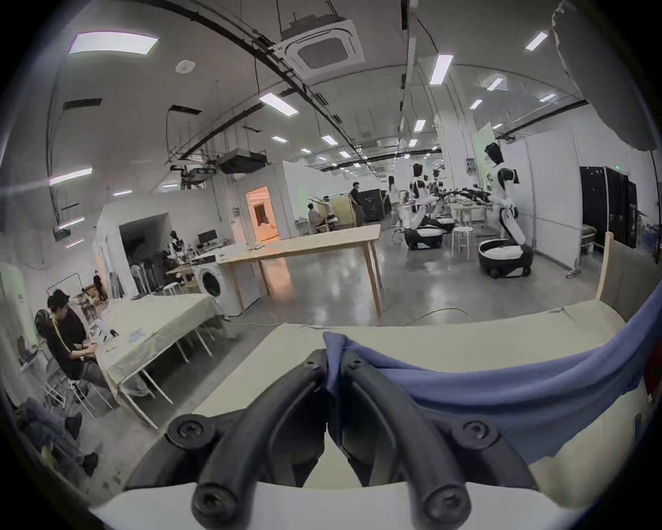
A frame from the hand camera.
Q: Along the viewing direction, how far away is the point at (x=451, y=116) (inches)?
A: 142.6 inches.
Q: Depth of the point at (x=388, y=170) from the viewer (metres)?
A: 6.873 metres.
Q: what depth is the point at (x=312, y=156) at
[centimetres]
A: 743.5 centimetres.
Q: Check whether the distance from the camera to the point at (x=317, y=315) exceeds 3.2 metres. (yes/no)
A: No.
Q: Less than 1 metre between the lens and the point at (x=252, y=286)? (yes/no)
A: No.
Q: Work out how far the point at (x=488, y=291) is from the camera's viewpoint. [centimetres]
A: 161.1 centimetres.
